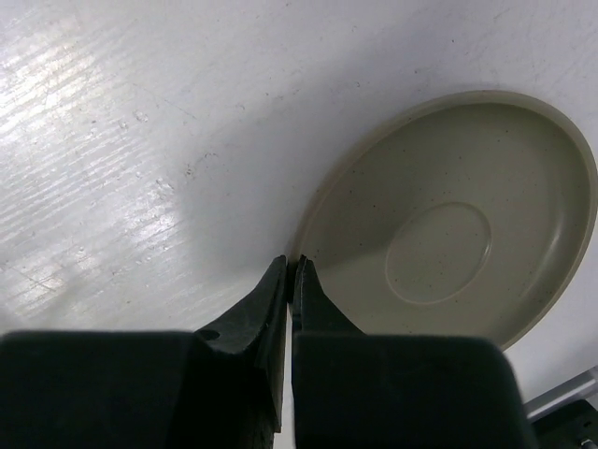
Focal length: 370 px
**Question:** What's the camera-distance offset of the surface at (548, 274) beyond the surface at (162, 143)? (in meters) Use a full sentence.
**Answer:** Behind the surface at (162, 143), at a greater camera distance, sits the surface at (548, 274), by 0.063 m.

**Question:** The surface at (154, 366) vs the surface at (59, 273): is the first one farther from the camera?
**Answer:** no

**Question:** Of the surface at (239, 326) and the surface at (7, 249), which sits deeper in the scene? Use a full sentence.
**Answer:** Given the surface at (239, 326) and the surface at (7, 249), the farther one from the lens is the surface at (7, 249).

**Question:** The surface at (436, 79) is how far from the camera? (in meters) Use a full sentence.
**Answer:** Seen from the camera, the surface at (436, 79) lies at a depth of 0.139 m.

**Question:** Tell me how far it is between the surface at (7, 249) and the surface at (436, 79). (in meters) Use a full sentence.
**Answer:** The surface at (7, 249) and the surface at (436, 79) sit about 0.170 m from each other.

